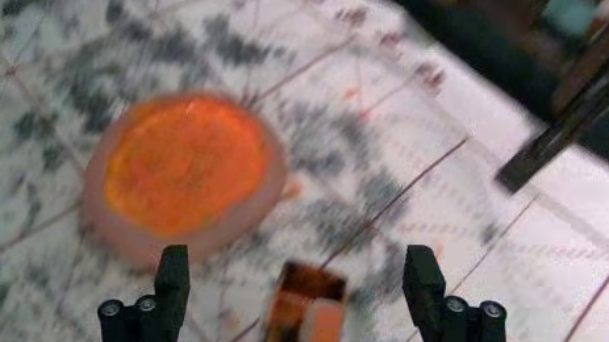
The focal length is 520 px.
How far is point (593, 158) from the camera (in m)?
0.32
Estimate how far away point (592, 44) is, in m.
0.27
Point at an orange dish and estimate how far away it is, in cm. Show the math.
Pixel: (187, 170)
Opposite edges: (113, 245), (247, 111)
Apparent size = √((247 - 113)² + (245 - 111)²) = 190 px
True size ≈ 9.9 cm
Depth = focal length × true size / apparent size = 520 × 9.9 / 190 = 27.1 cm
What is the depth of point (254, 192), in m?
0.26
